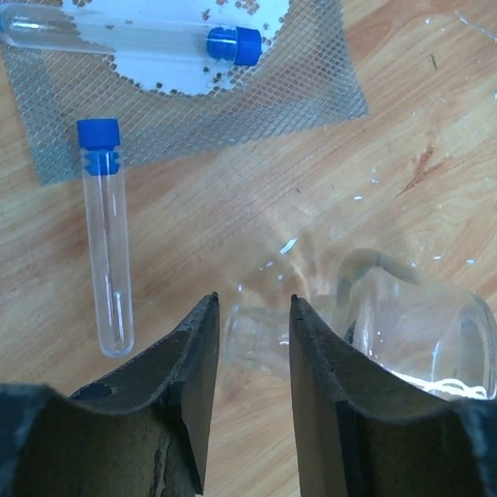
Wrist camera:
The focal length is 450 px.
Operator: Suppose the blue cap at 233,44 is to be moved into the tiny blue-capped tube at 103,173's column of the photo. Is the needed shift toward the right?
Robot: no
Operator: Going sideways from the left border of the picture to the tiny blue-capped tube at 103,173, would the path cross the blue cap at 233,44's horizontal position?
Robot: no
